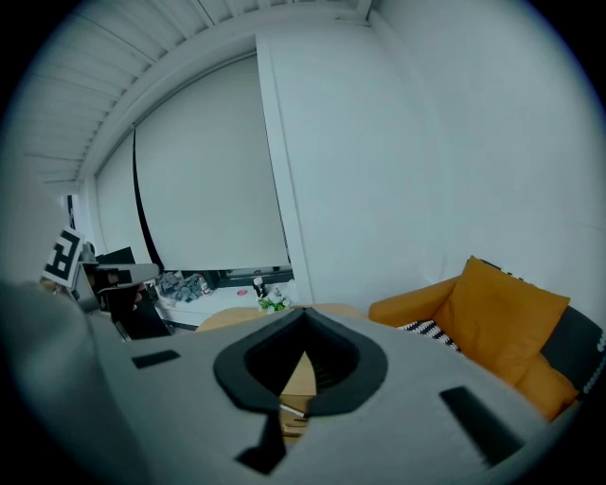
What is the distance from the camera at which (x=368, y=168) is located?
74.7cm

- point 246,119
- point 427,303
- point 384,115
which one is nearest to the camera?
point 427,303

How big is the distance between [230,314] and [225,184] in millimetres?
937

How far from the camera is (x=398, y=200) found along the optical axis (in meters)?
0.769

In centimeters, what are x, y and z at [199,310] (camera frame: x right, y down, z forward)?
(-96.6, 65.9, 105.8)

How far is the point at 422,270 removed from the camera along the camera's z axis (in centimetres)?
84.4

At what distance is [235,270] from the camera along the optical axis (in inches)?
59.01

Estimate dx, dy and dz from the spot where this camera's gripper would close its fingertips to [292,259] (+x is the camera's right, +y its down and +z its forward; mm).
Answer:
(-71, 77, 798)

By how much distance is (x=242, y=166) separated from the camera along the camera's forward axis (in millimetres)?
929

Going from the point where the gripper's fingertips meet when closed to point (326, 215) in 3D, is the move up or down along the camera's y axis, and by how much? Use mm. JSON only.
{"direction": "up", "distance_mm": 191}

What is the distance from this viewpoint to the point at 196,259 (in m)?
1.191

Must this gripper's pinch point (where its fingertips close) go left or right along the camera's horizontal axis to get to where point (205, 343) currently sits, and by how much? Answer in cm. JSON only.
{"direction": "left", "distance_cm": 4.1}

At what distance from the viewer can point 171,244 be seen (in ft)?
3.964

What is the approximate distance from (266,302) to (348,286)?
54.8 cm

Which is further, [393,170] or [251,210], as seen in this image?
[251,210]

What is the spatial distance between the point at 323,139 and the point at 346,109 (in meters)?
0.259

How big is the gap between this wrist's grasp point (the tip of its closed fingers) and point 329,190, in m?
0.783

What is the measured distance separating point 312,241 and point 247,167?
706 mm

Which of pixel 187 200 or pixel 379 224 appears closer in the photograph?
pixel 379 224

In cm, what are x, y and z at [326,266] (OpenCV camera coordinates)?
(14.1, 18.0, 90.0)

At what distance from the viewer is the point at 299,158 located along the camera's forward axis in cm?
77.0

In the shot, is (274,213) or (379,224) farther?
(274,213)

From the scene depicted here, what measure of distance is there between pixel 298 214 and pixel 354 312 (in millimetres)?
638

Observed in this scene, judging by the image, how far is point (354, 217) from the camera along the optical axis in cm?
81.7

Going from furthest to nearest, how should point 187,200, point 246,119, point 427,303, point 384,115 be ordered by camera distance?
point 187,200
point 246,119
point 384,115
point 427,303

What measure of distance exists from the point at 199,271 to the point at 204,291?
24.5 centimetres

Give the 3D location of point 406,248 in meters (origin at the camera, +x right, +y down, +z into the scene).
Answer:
(0.678, 0.066, 0.826)
